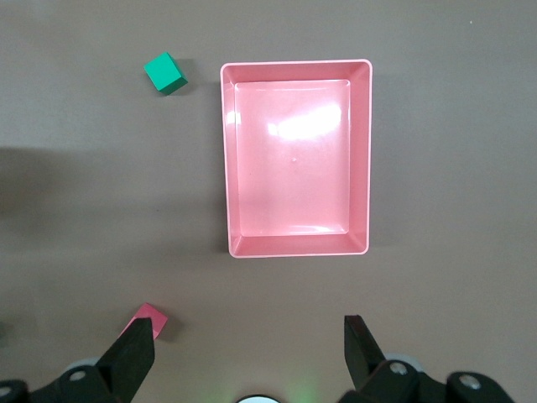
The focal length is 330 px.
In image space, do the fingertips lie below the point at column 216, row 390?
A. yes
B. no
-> B.
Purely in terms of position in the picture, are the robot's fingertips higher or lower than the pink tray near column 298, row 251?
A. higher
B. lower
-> B.
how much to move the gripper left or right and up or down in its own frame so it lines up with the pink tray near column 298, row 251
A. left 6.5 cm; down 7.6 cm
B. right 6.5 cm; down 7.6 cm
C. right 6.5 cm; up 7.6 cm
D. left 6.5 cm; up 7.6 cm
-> B.
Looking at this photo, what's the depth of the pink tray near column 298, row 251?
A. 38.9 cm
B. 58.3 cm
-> B.
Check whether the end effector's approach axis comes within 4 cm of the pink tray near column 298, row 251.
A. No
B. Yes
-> A.
